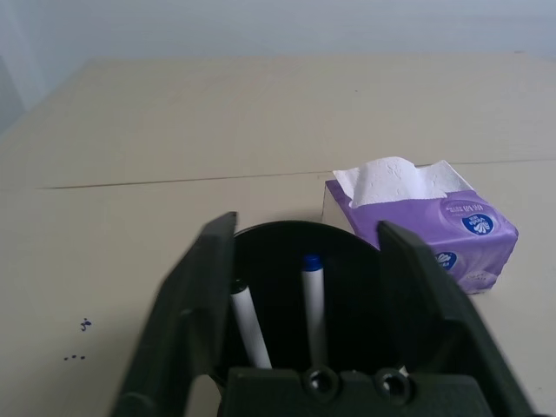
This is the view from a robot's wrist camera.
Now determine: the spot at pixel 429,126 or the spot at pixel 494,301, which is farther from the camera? The spot at pixel 429,126.
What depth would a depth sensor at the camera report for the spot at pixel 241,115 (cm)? 57.1 cm.
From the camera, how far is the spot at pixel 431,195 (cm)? 26.1 cm.
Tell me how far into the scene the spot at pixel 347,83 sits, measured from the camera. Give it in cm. 69.5 cm.
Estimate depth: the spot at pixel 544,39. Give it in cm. 97.7 cm.
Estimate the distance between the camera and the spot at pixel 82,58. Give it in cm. 90.1 cm.
